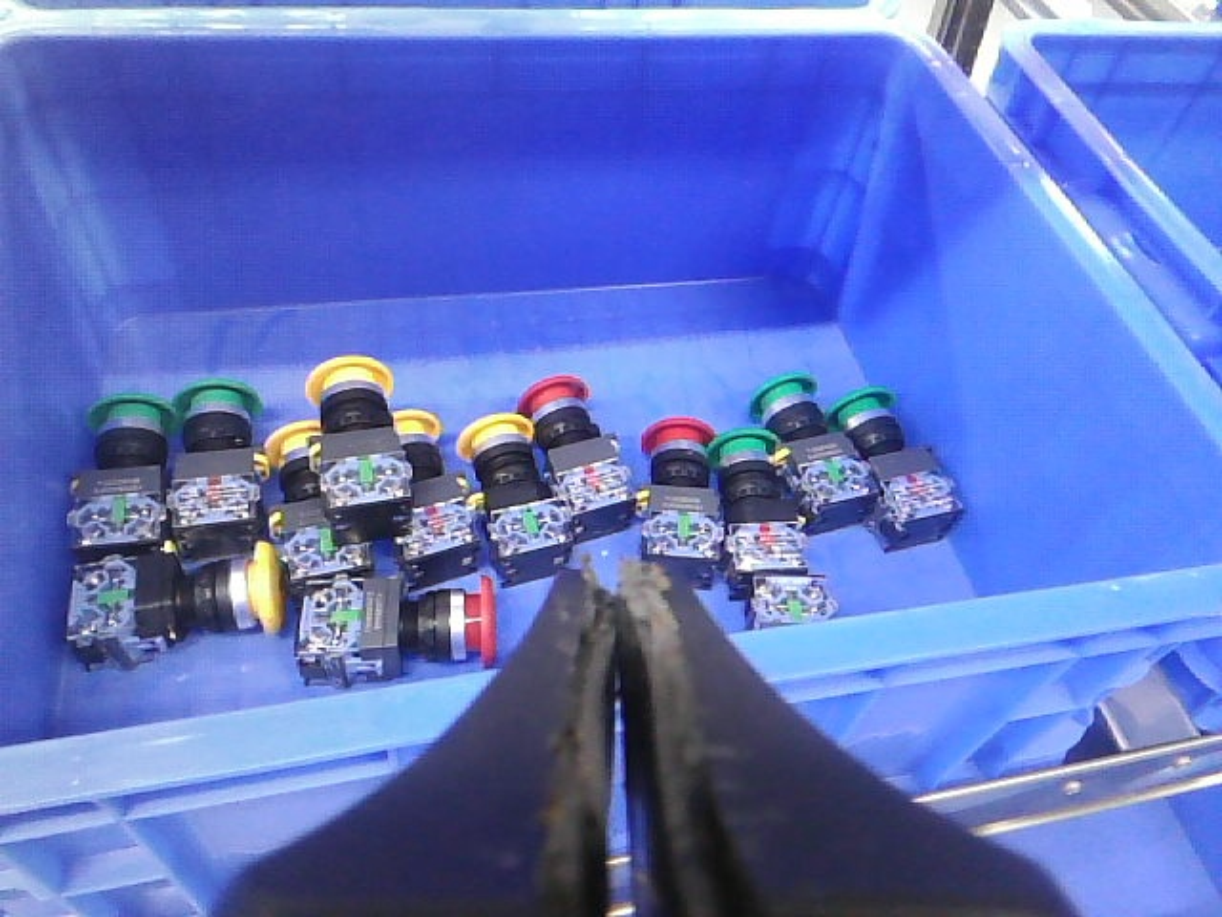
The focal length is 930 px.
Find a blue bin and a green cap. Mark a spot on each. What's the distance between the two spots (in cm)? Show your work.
Blue bin: pixel (676, 209), depth ≈ 51.9 cm
Green cap: pixel (867, 400), depth ≈ 47.6 cm
Gap across the image ≈ 14.2 cm
Depth gap = 51.9 − 47.6 = 4.3 cm
Total distance = √(gap across the image² + depth gap²) = √(14.2² + 4.3²) = 14.8 cm
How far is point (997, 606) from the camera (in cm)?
25.8
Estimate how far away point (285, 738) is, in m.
0.215
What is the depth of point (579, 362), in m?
0.516
